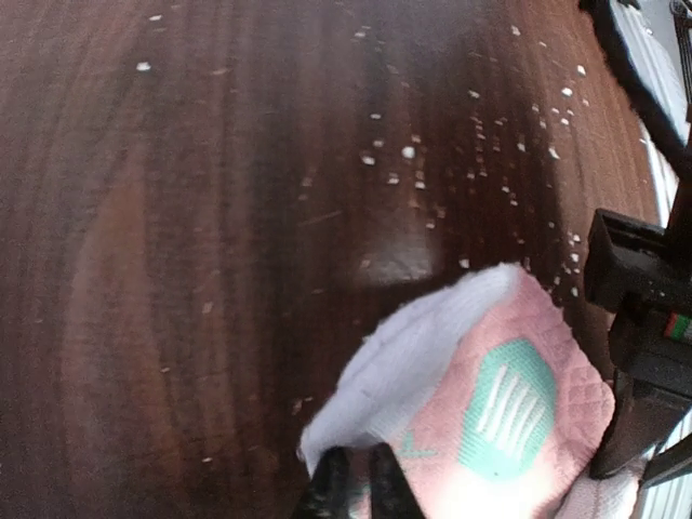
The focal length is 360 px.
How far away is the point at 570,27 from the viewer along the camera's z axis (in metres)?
0.167

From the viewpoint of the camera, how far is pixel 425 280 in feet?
0.365

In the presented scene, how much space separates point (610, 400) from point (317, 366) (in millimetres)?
122

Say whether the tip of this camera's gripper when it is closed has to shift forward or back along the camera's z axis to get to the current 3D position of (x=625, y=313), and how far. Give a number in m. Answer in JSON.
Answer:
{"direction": "back", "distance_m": 0.018}

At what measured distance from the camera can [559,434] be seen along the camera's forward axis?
115 mm

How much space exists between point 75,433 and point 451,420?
0.109 meters

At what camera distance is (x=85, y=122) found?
0.082 meters

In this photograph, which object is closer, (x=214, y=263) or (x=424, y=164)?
(x=214, y=263)

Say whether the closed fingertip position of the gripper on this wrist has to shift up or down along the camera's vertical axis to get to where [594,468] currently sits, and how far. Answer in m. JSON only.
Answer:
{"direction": "down", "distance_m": 0.026}

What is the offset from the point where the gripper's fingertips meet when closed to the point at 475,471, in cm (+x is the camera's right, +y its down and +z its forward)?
(3.8, 1.3, 0.9)

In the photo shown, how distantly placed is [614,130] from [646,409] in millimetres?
162

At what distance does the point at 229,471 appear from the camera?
0.086 meters

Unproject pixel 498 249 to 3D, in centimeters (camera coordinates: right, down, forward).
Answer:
(5.1, -0.8, 12.2)

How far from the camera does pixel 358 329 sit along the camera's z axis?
103mm

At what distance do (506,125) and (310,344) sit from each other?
113mm

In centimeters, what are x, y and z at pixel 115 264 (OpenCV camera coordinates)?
(-6.4, -0.2, 8.3)

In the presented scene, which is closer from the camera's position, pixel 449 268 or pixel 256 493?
pixel 256 493

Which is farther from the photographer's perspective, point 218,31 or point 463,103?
point 463,103

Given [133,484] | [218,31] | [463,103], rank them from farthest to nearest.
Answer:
[463,103] > [218,31] > [133,484]

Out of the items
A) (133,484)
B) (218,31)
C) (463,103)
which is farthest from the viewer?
(463,103)

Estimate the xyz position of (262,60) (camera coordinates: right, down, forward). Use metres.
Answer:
(-0.030, -0.068, 0.101)

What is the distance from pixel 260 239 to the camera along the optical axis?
0.096 metres

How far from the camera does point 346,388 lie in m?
0.095

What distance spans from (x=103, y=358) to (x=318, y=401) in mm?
61

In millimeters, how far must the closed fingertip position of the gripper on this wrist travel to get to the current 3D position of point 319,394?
22

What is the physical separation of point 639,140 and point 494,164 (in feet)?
0.480

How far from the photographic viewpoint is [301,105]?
0.104 meters
